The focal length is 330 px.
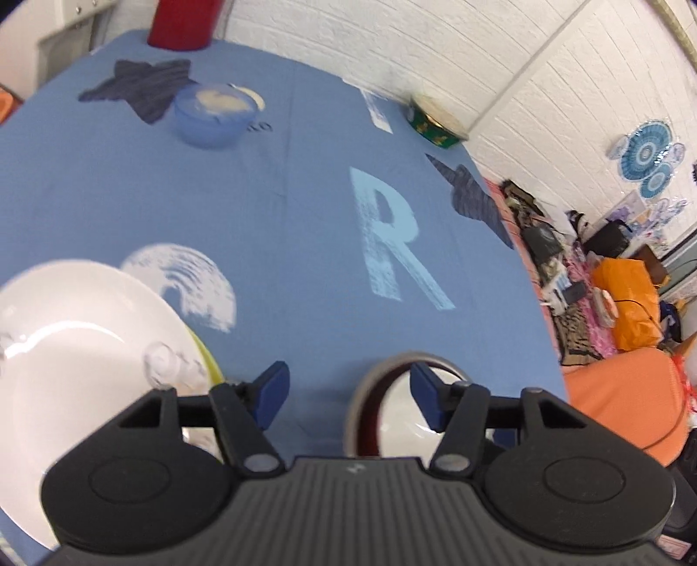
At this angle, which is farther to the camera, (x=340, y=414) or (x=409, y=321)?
(x=409, y=321)

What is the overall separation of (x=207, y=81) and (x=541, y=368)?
0.675 meters

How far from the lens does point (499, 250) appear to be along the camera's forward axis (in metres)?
0.531

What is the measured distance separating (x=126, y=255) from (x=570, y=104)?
1.065 metres

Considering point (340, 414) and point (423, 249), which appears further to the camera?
point (423, 249)

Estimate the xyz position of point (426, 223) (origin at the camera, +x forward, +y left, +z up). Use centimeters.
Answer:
(44.8, -9.3, 9.4)

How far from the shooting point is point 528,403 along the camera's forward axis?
0.084m

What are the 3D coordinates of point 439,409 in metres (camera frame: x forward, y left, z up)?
(0.103, -0.027, -0.041)

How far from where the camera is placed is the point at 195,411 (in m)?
0.087

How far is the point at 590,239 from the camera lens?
3.980ft

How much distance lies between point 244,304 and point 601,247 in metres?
1.524

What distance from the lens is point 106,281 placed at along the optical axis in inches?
6.14

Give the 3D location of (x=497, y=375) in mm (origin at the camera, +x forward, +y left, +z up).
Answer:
(360, -166, -104)

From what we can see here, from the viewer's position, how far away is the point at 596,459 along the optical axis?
5.0 centimetres

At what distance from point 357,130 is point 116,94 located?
39.5cm

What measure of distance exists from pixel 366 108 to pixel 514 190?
0.636 metres

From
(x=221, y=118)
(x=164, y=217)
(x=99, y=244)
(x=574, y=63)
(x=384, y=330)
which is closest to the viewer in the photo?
(x=99, y=244)

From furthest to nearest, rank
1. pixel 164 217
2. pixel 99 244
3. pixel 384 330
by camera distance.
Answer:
pixel 384 330 → pixel 164 217 → pixel 99 244

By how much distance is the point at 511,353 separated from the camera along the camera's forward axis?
39.6 centimetres

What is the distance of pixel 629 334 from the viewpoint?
0.877 metres

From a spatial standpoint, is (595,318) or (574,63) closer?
(574,63)

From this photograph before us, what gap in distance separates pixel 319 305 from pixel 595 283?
48.34 inches

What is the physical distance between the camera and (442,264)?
41.4 centimetres
